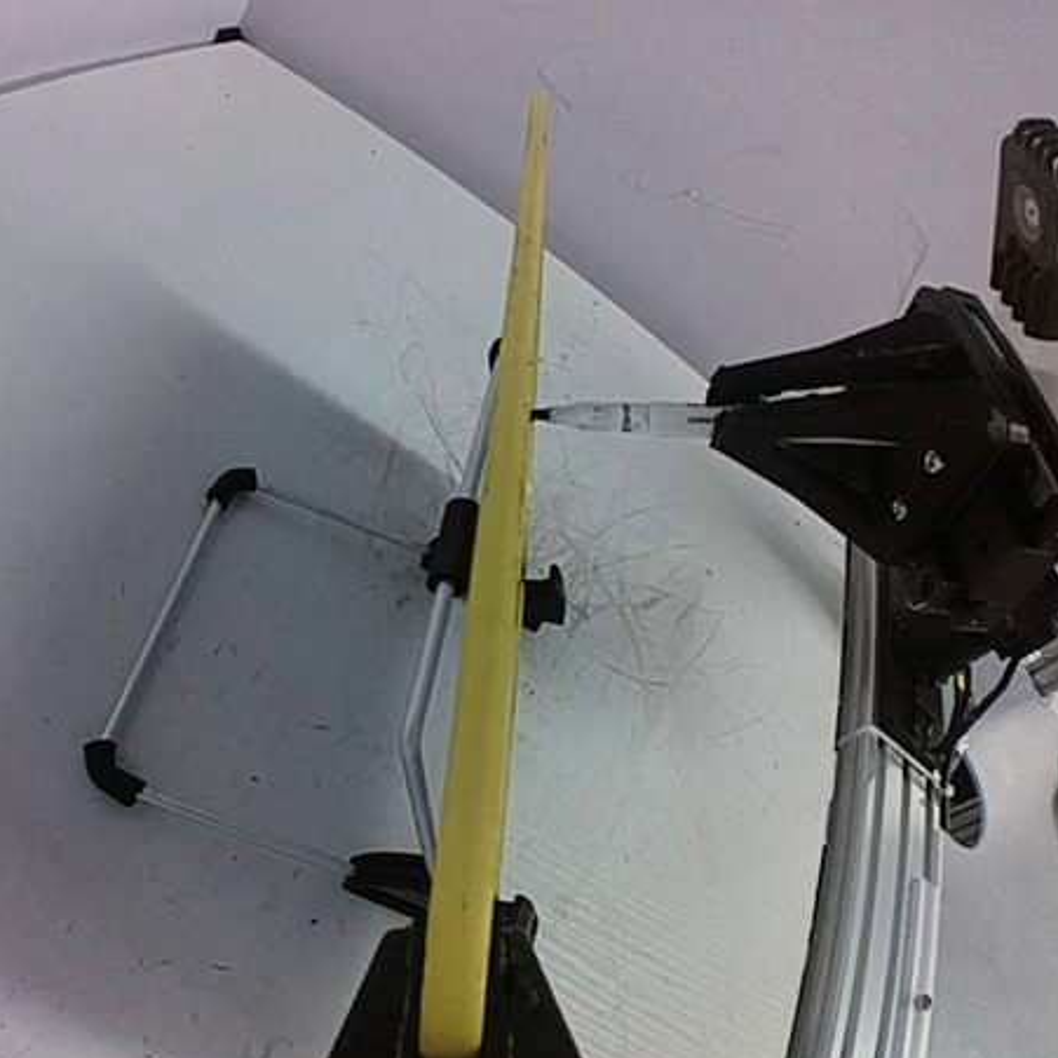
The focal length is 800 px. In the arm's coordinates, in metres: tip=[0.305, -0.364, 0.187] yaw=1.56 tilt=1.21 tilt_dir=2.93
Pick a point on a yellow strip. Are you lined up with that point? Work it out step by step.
Yellow strip: at (468, 869)
Going straight down, the gripper lands at: (192, 1036)
Gap right in the picture ≈ -0.013 m (as if seen from straight overhead; perspective puts the point's pixel right of the landing spot)
Gap up in the picture ≈ 0.003 m
Picture right, in the arm's axes = (cos(yaw), sin(yaw)) = (cos(1.56), sin(1.56)) = (0.011, 1.000)
Picture up, in the arm's axes = (-sin(yaw), cos(yaw)) = (-1.000, 0.011)
Move = gap right * picture right + gap up * picture up = -0.013 * (0.011, 1.000) + 0.003 * (-1.000, 0.011) = (-0.003, -0.013) m
Goal = tip + move = (0.305, -0.364) + (-0.003, -0.013) = (0.302, -0.377) m
Distance to move = sqrt((-0.003)^2 + (-0.013)^2) = 0.013 m
Lined up (within 0.02 m)? 0.013 < 0.02, so yes
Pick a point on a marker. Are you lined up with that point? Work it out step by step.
Marker: at (665, 421)
Going straight down, the gripper lands at: (192, 1036)
Gap right in the picture ≈ 0.070 m
Gap up in the picture ≈ 0.152 m
Picture right, in the arm's axes = (cos(yaw), sin(yaw)) = (cos(1.56), sin(1.56)) = (0.011, 1.000)
Picture up, in the arm's axes = (-sin(yaw), cos(yaw)) = (-1.000, 0.011)
Move = gap right * picture right + gap up * picture up = 0.070 * (0.011, 1.000) + 0.152 * (-1.000, 0.011) = (-0.151, 0.072) m
Goal = tip + move = (0.305, -0.364) + (-0.151, 0.072) = (0.154, -0.292) m
Distance to move = sqrt((-0.151)^2 + 0.072^2) = 0.167 m
Lined up (within 0.02 m)? 0.167 >= 0.02, so no
